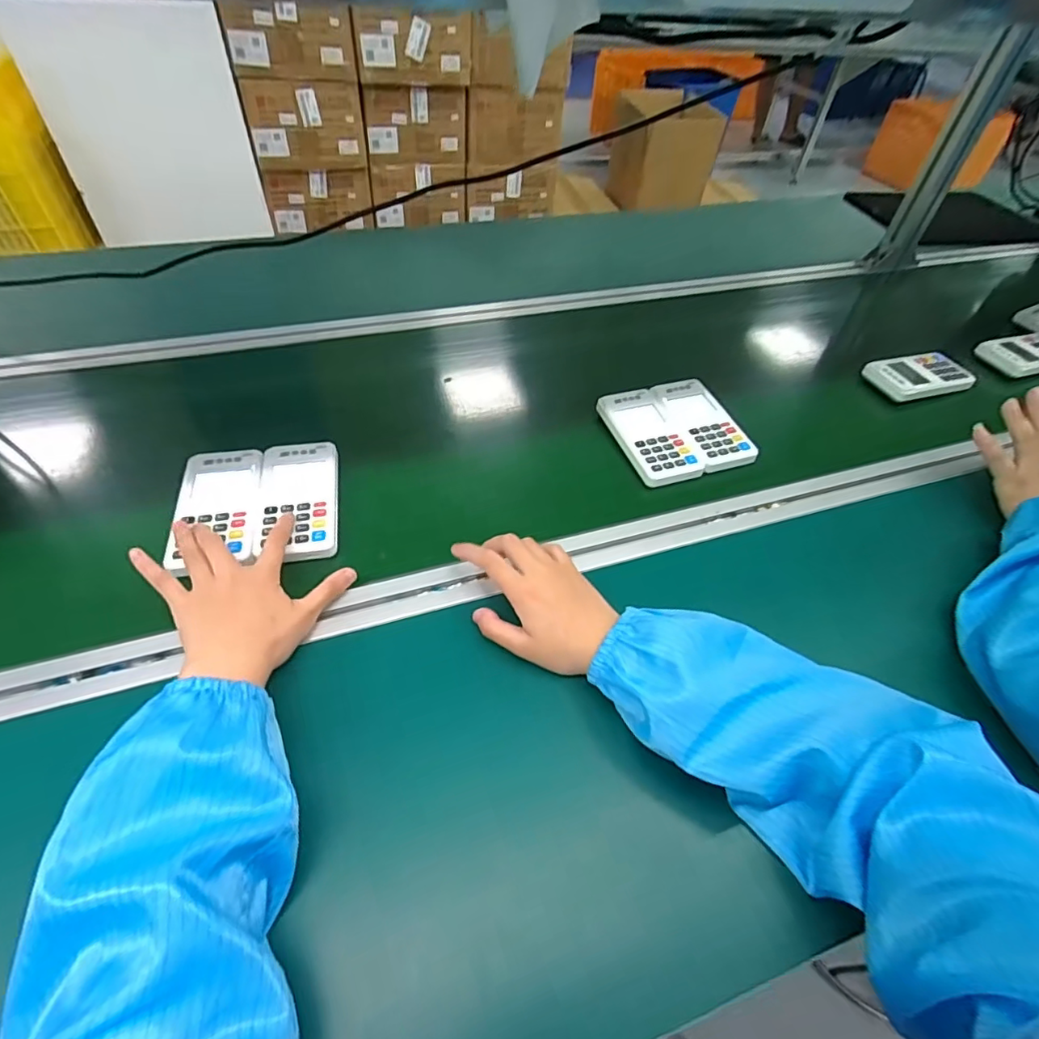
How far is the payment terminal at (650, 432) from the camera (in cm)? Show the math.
Endpoints: (620, 392), (680, 482)
Actual size ≈ 12.1 cm
Size in the image = √((680 - 620)² + (482 - 392)²) = 108 px
Focal length ≈ 540 px
Distance from the camera = focal length × actual size / size in the image = 540 × 12.1 / 108 = 60.5 cm
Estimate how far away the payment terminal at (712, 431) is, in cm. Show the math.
Endpoints: (675, 382), (737, 467)
Actual size ≈ 12.3 cm
Size in the image = √((737 - 675)² + (467 - 382)²) = 105 px
Distance from the camera = focal length × actual size / size in the image = 540 × 12.3 / 105 = 63.3 cm
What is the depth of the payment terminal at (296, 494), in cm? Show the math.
Endpoints: (294, 444), (294, 562)
Actual size ≈ 11.1 cm
Size in the image = 562 - 444 = 118 px
Distance from the camera = focal length × actual size / size in the image = 540 × 11.1 / 118 = 50.8 cm
